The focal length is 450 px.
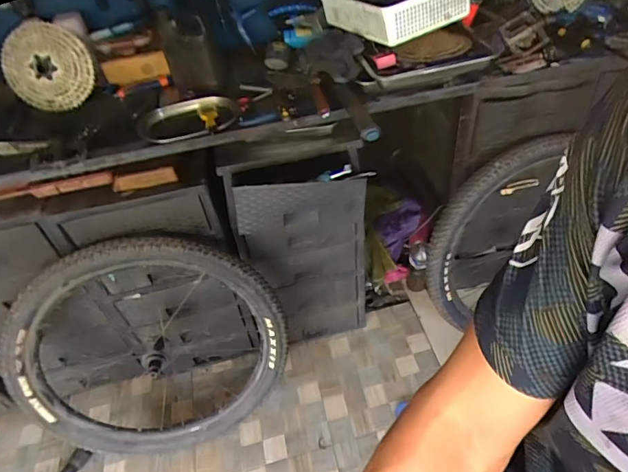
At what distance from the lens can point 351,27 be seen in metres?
0.997

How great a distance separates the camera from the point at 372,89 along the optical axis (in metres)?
1.014

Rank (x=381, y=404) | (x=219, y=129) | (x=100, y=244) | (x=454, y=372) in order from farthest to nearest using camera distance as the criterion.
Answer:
(x=381, y=404), (x=100, y=244), (x=219, y=129), (x=454, y=372)

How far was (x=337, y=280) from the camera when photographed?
1.413 m

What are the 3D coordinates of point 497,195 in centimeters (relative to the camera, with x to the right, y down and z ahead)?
(50.9, -11.3, 121.7)

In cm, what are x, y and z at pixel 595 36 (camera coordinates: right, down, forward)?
(71.5, -50.6, 108.2)

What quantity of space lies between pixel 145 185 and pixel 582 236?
3.197ft

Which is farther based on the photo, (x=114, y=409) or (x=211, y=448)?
(x=114, y=409)

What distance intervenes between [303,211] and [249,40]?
510 millimetres

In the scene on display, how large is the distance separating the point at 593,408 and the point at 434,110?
49.54 inches

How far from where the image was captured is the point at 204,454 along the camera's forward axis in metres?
1.347

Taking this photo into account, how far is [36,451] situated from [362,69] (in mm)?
1443

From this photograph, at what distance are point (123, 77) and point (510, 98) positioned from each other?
3.116ft

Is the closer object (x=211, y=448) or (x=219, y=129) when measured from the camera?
(x=219, y=129)

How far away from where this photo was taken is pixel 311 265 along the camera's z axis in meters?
1.349

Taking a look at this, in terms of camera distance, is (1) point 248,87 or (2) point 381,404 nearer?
(1) point 248,87

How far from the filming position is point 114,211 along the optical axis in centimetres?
102.3

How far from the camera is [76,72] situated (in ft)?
3.462

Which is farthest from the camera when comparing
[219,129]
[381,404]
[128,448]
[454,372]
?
[381,404]

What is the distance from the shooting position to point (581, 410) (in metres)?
0.239

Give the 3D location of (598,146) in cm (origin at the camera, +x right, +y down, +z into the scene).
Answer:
(15.3, -4.8, 23.1)

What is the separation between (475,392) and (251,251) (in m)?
1.014

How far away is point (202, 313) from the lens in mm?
1354
